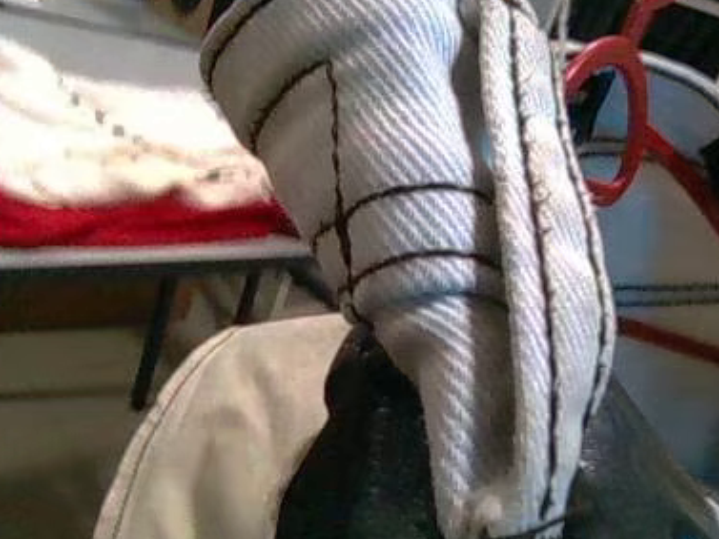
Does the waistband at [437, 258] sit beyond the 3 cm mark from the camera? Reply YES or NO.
YES.
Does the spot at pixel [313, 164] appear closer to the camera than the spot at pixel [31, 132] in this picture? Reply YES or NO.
YES.
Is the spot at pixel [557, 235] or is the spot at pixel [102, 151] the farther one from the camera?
The spot at pixel [102, 151].
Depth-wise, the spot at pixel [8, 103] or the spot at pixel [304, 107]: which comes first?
The spot at pixel [304, 107].
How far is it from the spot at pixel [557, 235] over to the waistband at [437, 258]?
1.0 cm.
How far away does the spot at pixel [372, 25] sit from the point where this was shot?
7.3 cm.
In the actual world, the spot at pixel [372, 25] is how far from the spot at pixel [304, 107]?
1.1 cm.
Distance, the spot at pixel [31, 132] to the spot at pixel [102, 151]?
5.6 cm.
